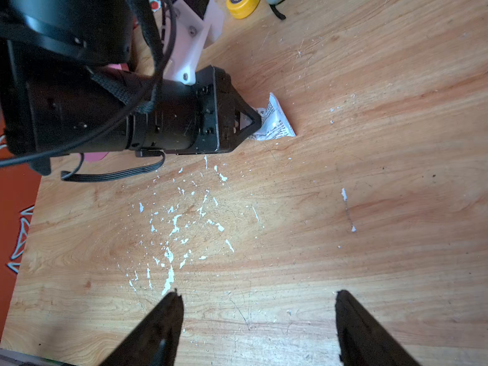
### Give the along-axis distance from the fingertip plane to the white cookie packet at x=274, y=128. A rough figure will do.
0.21 metres

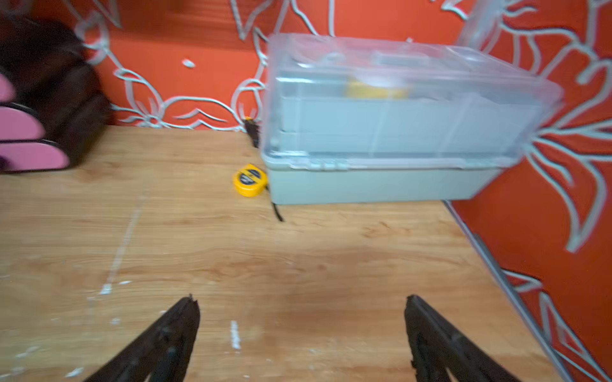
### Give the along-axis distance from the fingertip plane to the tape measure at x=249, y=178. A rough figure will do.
0.31 metres

